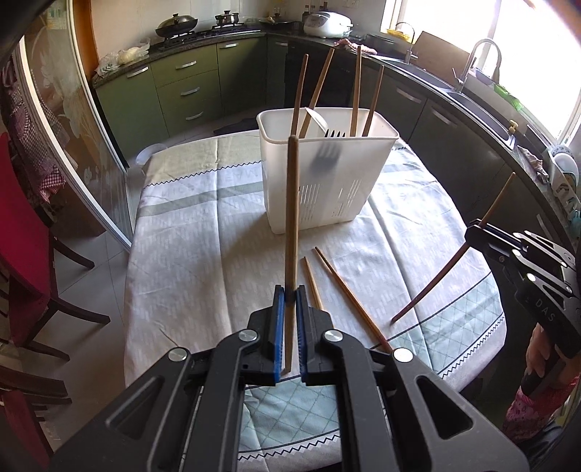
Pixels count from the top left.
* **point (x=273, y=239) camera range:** 31cm
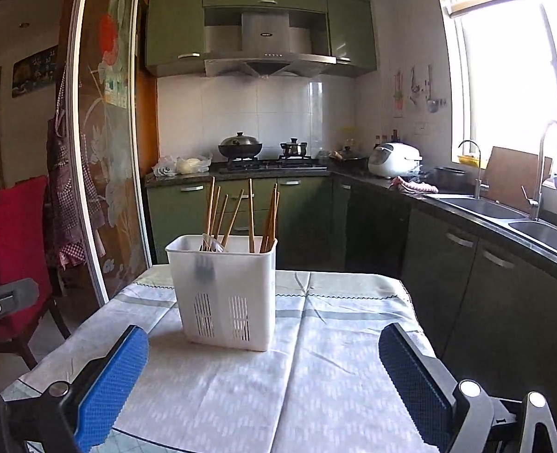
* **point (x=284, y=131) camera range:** 235cm
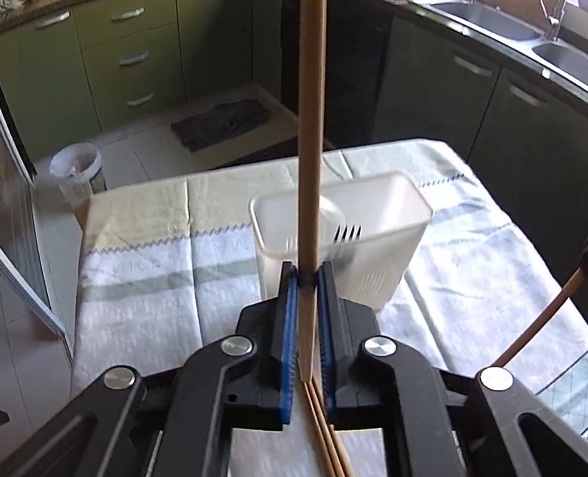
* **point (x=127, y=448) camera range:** 6cm
